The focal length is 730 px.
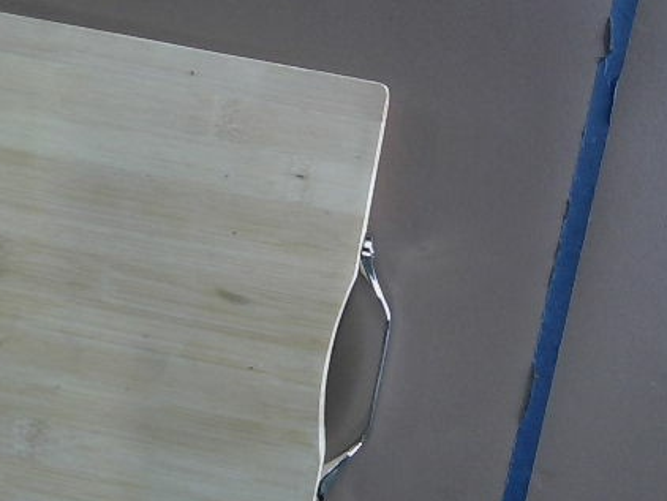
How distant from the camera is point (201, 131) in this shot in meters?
0.31

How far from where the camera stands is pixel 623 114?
0.984ft

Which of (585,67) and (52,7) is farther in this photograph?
(52,7)

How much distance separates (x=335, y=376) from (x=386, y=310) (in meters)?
0.04

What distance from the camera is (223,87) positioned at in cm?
30.4

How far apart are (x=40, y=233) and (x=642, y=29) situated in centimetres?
26.7

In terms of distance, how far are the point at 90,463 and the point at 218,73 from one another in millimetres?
176

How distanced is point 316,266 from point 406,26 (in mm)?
109

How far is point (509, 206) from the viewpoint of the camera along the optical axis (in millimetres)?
310

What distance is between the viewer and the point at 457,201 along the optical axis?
0.31 meters

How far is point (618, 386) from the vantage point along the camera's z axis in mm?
316

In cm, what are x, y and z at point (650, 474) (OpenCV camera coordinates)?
(14.0, 9.9, 32.0)

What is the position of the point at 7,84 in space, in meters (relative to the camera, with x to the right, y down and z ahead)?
(-0.137, -0.070, 0.313)

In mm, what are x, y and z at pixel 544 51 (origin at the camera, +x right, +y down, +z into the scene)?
(89, -84, 300)

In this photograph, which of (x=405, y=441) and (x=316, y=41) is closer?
(x=316, y=41)

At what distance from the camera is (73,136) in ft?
1.02

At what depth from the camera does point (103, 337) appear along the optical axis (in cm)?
31.9

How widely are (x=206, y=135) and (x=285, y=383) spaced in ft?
0.36

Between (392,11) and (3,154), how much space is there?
175 millimetres

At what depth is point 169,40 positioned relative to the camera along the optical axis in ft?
1.03
